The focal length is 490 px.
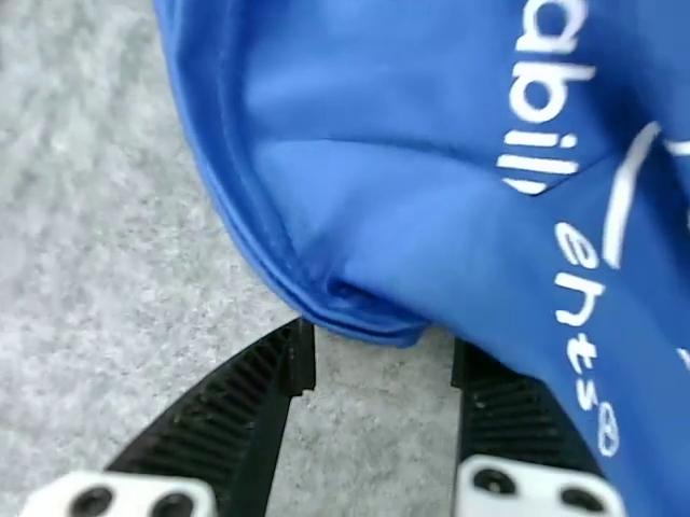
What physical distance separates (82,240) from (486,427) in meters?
0.11

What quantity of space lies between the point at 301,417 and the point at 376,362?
1.14 inches

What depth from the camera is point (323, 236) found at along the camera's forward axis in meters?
0.12

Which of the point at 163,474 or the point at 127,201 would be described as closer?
the point at 163,474

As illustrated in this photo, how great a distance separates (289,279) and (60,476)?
10.1 cm

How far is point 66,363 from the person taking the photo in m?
0.14

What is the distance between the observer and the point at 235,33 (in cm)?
10.8

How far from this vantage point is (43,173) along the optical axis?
121 millimetres

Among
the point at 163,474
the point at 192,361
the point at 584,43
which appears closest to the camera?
the point at 163,474

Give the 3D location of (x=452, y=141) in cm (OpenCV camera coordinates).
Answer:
(2.8, -2.6, 11.6)

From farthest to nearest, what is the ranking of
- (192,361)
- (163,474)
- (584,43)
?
(192,361) > (584,43) > (163,474)

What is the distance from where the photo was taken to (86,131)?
4.64 inches

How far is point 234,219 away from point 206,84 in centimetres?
3.0

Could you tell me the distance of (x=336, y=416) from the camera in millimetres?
150

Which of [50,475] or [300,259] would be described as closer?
[300,259]

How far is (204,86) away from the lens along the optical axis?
4.30 inches

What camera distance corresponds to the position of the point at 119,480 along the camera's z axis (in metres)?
0.07

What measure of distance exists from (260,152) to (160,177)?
0.088 feet

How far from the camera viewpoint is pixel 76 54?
0.11 m

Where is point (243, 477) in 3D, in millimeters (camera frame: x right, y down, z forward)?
(-15, 37, 82)

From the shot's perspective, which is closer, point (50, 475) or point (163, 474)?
point (163, 474)

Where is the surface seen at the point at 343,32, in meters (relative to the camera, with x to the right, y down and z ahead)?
(0.002, -0.049, 0.110)
